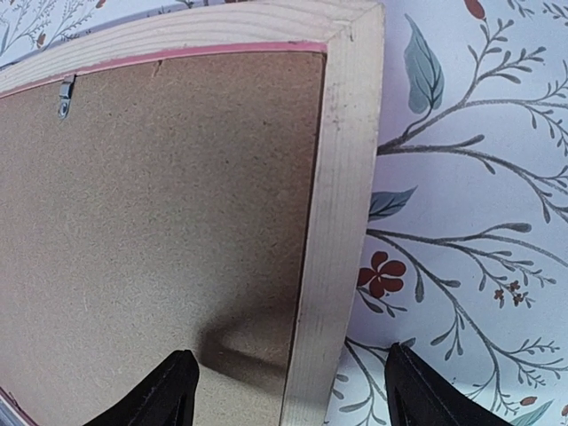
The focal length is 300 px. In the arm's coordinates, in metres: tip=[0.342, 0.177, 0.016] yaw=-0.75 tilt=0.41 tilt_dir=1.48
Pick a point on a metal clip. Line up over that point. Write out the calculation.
Metal clip: pixel (66, 89)
Spot straight below the gripper: (290, 364)
Error right in the image ~ -0.104 m
Error up in the image ~ 0.108 m
Image right, in the arm's axes = (cos(yaw), sin(yaw)) = (cos(-0.75), sin(-0.75)) = (0.732, -0.682)
Image up, in the arm's axes = (-sin(yaw), cos(yaw)) = (0.682, 0.732)
Move = error right * image right + error up * image up = -0.104 * (0.732, -0.682) + 0.108 * (0.682, 0.732) = (-0.002, 0.150) m
New position = tip + move = (0.342, 0.177) + (-0.002, 0.150) = (0.340, 0.327) m
Length of the move = sqrt((-0.002)**2 + 0.150**2) = 0.150 m
Lined up before the move (within 0.02 m)? 0.150 >= 0.02, so no
